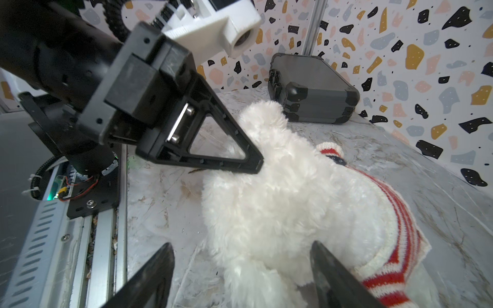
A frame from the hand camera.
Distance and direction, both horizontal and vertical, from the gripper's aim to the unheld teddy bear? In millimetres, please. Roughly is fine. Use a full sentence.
For a straight-on approach to the unheld teddy bear, shift the end effector 48 mm to the right and 4 mm up.
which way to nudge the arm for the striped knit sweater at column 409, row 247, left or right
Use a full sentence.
Horizontally, the striped knit sweater is offset from the gripper to the right.
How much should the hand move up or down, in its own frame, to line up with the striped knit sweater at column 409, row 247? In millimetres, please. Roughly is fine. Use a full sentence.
The up/down move of the end effector in its own frame that lines it up with the striped knit sweater at column 409, row 247 is 41 mm down.
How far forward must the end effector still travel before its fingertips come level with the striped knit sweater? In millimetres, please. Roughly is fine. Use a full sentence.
Only counting the approach direction, the striped knit sweater is forward of the fingertip plane by 30 mm.
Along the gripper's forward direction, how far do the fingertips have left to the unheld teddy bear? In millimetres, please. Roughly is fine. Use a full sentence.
To be level with the unheld teddy bear, the gripper must still advance 33 mm.
